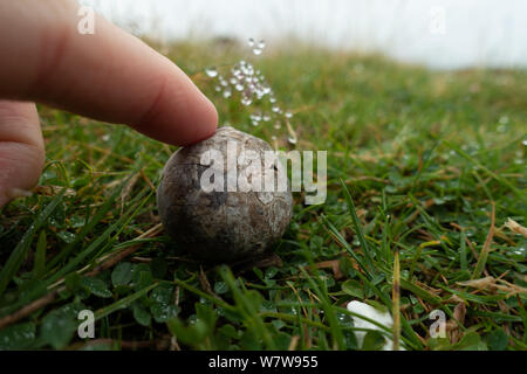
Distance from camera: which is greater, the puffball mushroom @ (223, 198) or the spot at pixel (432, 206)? The spot at pixel (432, 206).
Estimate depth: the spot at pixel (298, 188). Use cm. 14.9 centimetres.
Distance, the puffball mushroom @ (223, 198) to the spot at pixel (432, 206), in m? 0.083 metres.
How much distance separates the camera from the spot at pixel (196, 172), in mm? 112 millimetres.
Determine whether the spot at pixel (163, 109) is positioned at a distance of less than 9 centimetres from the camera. Nope.
